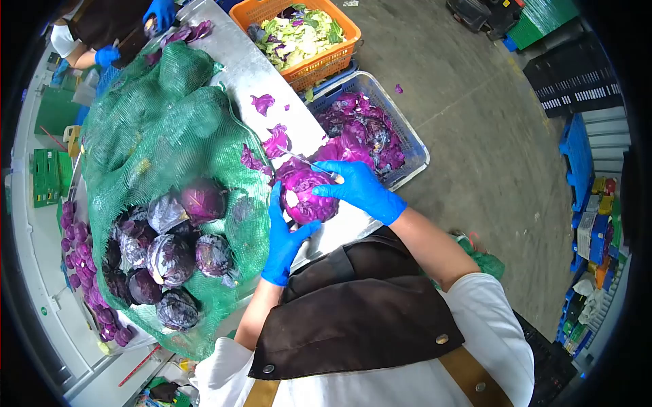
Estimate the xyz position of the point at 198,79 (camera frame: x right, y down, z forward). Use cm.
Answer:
(-34.2, -34.0, 45.2)

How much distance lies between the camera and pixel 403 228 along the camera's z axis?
335 mm

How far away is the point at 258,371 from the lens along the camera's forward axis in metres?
0.168

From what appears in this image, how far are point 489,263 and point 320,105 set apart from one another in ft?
4.099

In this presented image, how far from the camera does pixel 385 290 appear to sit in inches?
9.85

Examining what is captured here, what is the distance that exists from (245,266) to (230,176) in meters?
0.226

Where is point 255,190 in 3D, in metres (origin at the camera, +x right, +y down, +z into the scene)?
(-0.147, -0.019, 0.476)

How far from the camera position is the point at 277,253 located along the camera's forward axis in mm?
356

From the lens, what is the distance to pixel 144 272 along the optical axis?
0.441m

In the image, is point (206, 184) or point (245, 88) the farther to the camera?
point (245, 88)

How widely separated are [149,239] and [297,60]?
86.0cm

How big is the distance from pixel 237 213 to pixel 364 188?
0.315 m

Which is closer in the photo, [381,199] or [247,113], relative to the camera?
[381,199]

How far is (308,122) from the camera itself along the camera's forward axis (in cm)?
49.2

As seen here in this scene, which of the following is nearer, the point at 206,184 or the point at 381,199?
the point at 381,199

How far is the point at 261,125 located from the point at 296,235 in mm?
317

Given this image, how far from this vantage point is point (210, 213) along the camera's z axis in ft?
1.464

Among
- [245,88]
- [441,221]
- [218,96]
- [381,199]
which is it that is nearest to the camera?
[381,199]

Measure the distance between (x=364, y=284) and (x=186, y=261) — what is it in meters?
0.391

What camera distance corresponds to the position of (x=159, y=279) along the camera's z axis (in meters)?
0.345

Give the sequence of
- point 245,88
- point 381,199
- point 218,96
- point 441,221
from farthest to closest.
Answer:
point 441,221, point 245,88, point 218,96, point 381,199

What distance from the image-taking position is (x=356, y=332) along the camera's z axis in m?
0.194

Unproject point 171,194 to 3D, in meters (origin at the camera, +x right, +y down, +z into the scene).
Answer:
(-0.389, -0.012, 0.455)
